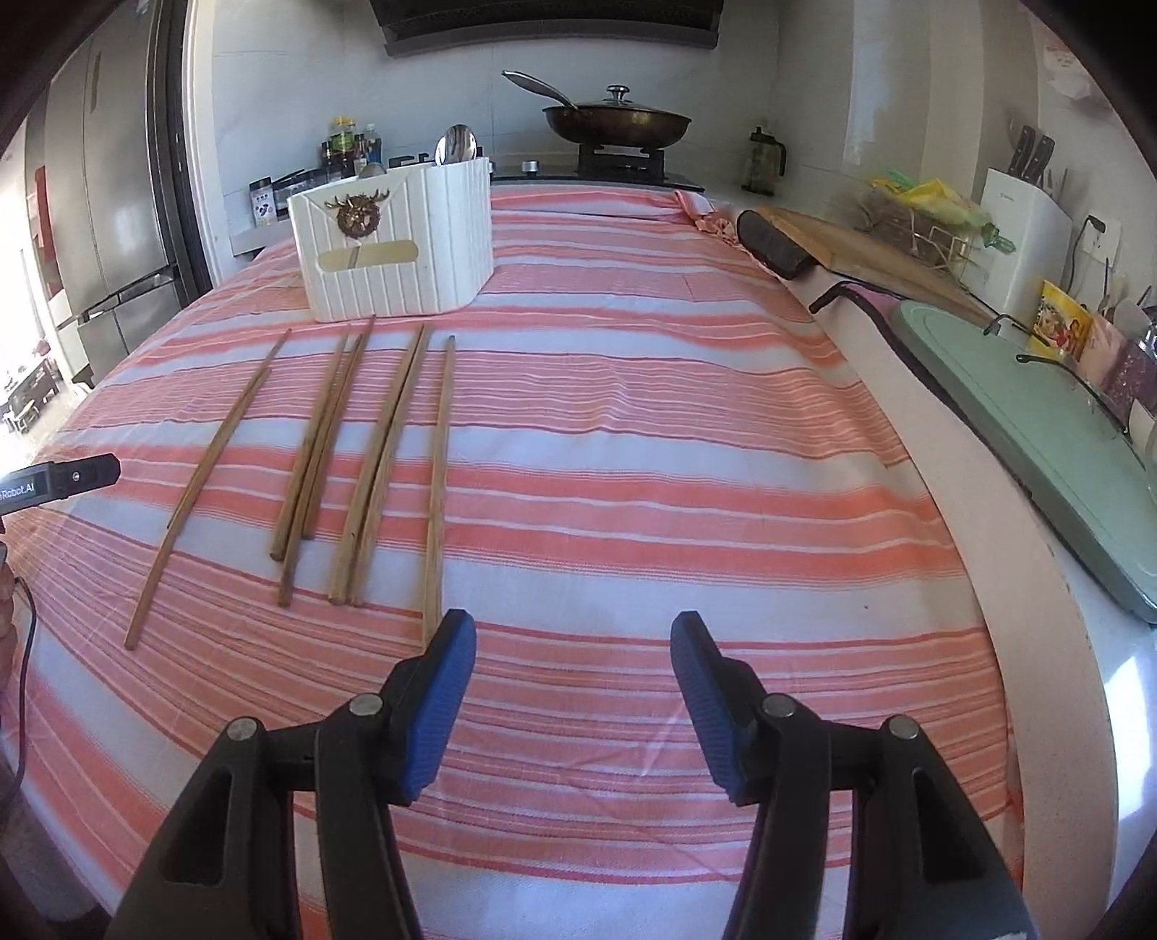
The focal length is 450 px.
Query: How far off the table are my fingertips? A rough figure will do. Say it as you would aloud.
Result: two centimetres
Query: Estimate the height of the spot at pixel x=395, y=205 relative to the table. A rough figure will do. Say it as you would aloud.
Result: ten centimetres
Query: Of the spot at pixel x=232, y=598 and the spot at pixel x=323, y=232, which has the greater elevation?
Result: the spot at pixel x=323, y=232
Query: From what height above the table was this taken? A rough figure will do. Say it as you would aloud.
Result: fourteen centimetres
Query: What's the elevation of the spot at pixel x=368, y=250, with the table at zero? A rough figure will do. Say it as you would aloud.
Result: six centimetres
